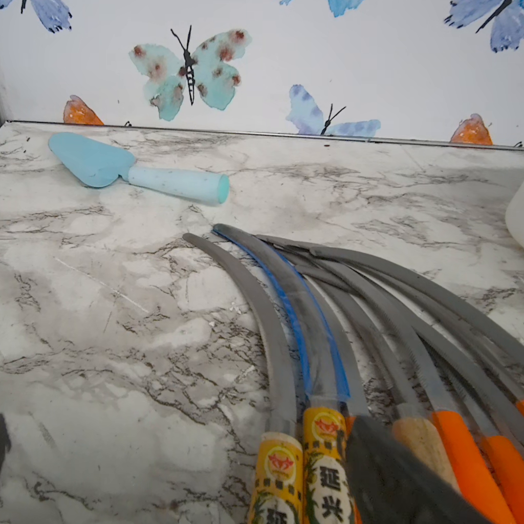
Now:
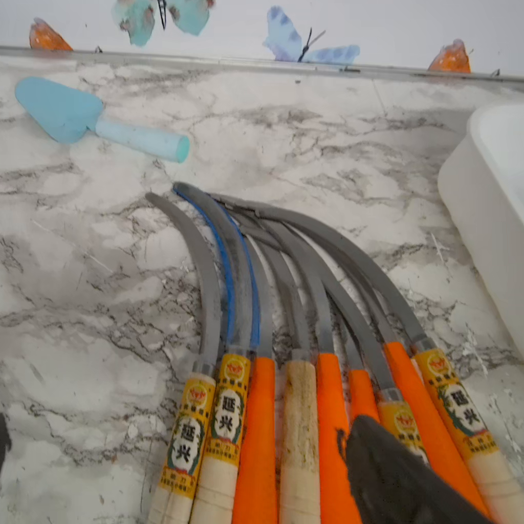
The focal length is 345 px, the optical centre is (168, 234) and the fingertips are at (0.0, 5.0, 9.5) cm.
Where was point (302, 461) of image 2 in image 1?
out of view
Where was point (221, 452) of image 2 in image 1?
out of view
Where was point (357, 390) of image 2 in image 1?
[505, 466]
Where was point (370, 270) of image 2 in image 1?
[467, 313]
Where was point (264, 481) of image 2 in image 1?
out of view
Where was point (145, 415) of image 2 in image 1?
[202, 502]
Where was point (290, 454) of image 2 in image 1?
out of view
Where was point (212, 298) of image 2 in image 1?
[276, 342]
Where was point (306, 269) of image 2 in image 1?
[386, 311]
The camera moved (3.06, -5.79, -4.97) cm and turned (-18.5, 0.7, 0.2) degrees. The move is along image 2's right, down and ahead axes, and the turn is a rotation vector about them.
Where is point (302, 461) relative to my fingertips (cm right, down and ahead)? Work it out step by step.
Same point in image 1: out of view, so can't triangulate
Estimated depth ≈ 21.7 cm
Right of the camera ≈ 8.4 cm
Down from the camera ≈ 13.4 cm
From the fingertips = (right, down, depth) - fingertips = (8.4, 13.4, 21.7) - (0.0, 5.0, 9.5) = (8.4, 8.4, 12.2) cm
Would closing now pinch that exact spot? no
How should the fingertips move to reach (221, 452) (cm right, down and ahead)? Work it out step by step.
Same point in image 1: out of view, so can't triangulate
Estimated depth ≈ 21.7 cm
Right of the camera ≈ 3.3 cm
Down from the camera ≈ 12.8 cm
From the fingertips = (right, down, depth) - fingertips = (3.3, 12.8, 21.7) - (0.0, 5.0, 9.5) = (3.3, 7.8, 12.2) cm
Would closing now pinch that exact spot? no
